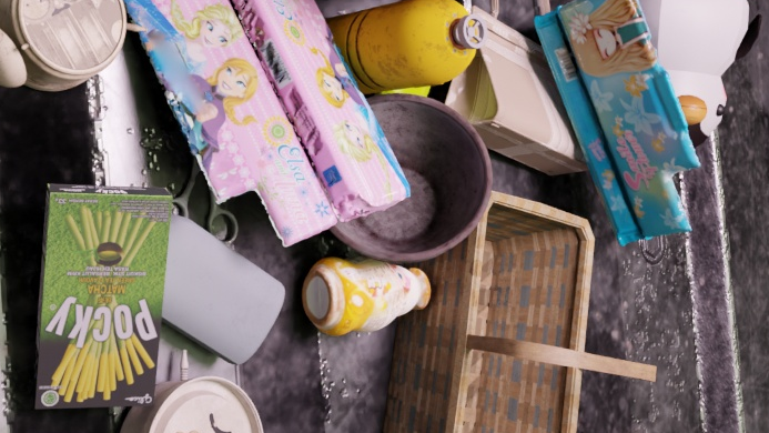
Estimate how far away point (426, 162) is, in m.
0.80
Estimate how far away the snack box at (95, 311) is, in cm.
68.5
